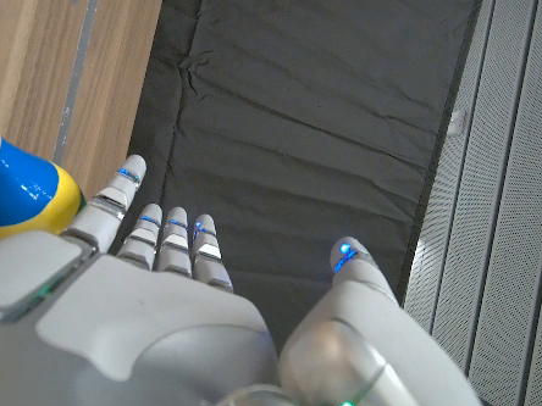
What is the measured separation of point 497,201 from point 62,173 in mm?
1762

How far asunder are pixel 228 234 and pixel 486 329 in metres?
1.33

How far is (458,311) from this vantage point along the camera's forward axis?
4.805 ft

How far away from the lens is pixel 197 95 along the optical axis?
593 millimetres

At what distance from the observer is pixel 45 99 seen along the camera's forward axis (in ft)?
0.58

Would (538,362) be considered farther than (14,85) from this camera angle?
Yes

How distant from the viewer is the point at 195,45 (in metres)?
0.59

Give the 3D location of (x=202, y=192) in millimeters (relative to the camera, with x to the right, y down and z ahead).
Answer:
(-162, -23, 607)

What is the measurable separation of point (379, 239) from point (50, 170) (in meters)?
0.84

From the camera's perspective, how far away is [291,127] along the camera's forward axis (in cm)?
71.0

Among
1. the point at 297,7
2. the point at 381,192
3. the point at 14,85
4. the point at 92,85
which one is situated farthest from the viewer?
the point at 381,192

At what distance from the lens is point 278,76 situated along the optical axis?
690 millimetres

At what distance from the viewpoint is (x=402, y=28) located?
2.751 ft

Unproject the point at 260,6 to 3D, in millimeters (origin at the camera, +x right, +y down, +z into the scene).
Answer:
(-30, -438, 663)

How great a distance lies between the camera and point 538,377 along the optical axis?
1188 mm

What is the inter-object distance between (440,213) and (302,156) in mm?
1282

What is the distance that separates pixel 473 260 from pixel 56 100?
5.721 feet

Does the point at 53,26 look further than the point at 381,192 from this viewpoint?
No

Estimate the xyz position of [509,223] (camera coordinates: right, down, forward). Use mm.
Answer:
(1047, 88, 1405)

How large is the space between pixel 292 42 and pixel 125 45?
484 millimetres

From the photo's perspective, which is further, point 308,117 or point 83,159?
point 308,117

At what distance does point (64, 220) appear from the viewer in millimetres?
137

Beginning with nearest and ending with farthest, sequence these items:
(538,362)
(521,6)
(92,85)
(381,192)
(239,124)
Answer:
(92,85), (239,124), (381,192), (538,362), (521,6)
